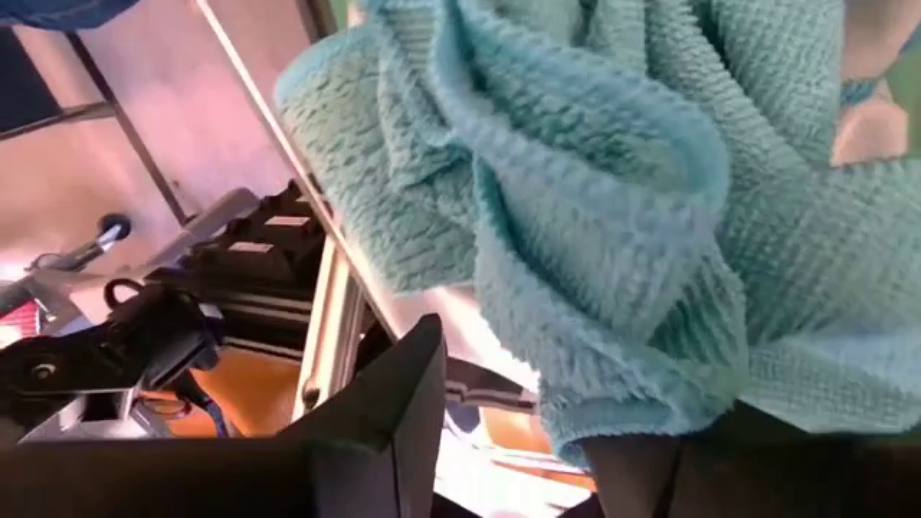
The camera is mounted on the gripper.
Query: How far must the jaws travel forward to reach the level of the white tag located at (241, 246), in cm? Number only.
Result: 27.8
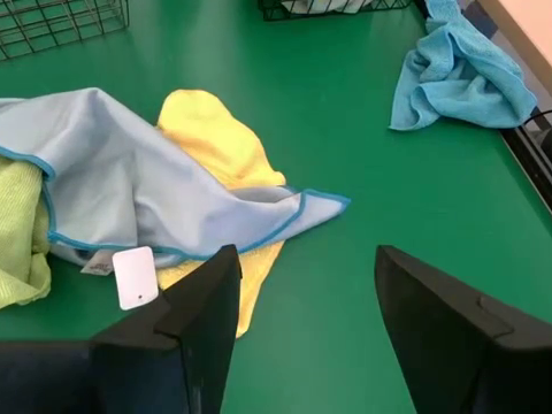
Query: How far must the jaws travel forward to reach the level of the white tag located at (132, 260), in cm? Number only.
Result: 19.1
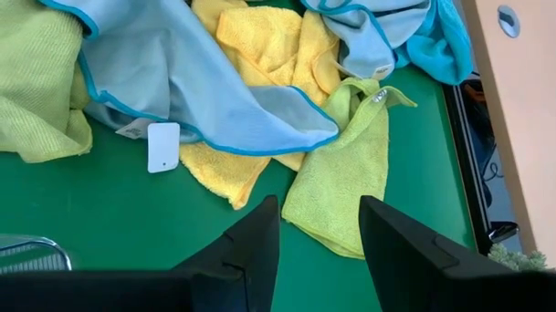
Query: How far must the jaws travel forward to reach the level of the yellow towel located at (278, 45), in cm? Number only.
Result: 31.1
